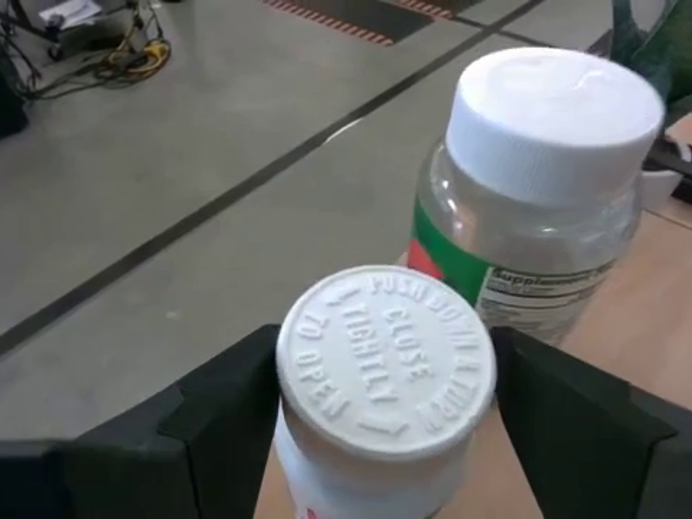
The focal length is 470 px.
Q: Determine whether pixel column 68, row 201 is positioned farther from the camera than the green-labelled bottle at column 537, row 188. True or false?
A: True
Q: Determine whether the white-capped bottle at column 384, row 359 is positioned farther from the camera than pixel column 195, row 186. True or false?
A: False
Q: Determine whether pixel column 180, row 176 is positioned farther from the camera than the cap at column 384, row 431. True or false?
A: True
